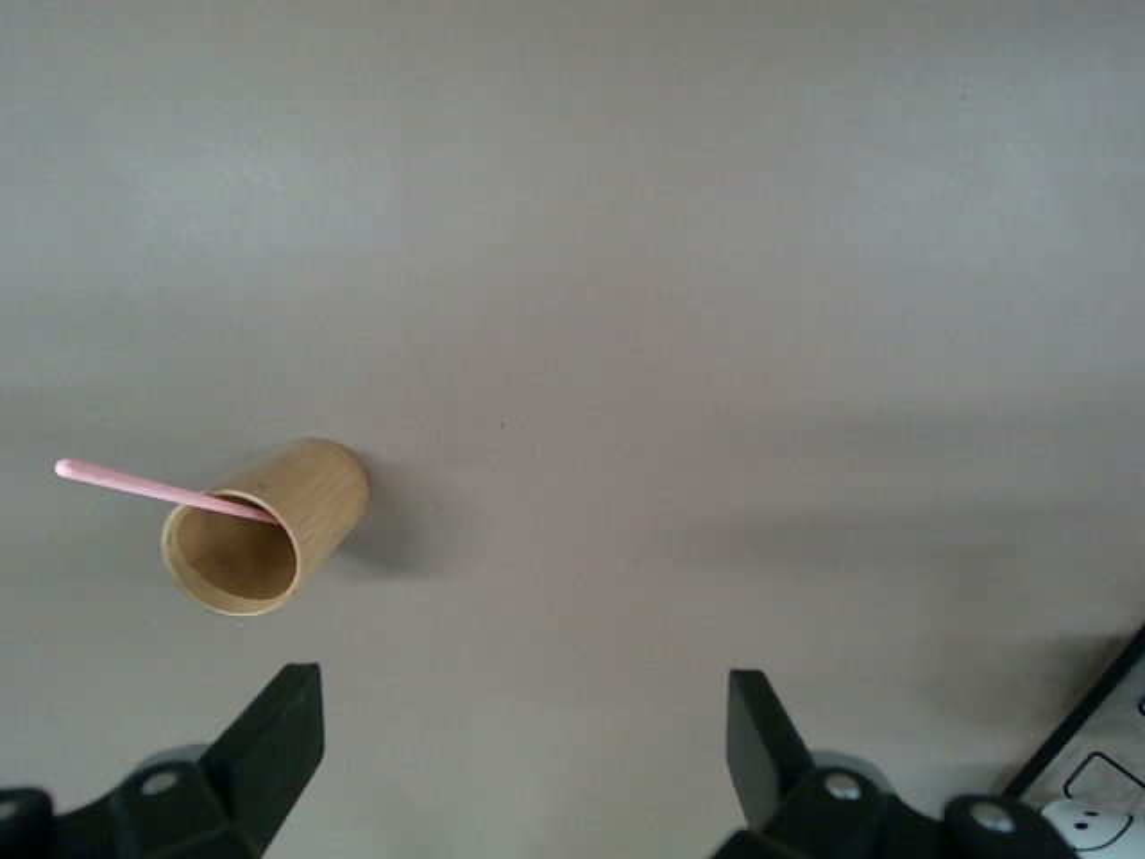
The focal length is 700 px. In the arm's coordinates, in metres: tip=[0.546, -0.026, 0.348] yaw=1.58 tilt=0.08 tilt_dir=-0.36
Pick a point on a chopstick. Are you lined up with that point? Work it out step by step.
Chopstick: pixel (144, 487)
Spot straight below the gripper: (571, 423)
Error right in the picture ≈ -0.209 m
Error up in the picture ≈ 0.001 m
Picture right, in the arm's axes = (cos(yaw), sin(yaw)) = (cos(1.58), sin(1.58)) = (-0.009, 1.000)
Picture up, in the arm's axes = (-sin(yaw), cos(yaw)) = (-1.000, -0.009)
Move = error right * picture right + error up * picture up = -0.209 * (-0.009, 1.000) + 0.001 * (-1.000, -0.009) = (0.001, -0.209) m
Target = tip + move = (0.546, -0.026) + (0.001, -0.209) = (0.547, -0.235) m
Distance to move = sqrt(0.001^2 + (-0.209)^2) = 0.209 m
Lined up (within 0.02 m)? 0.209 >= 0.02, so no
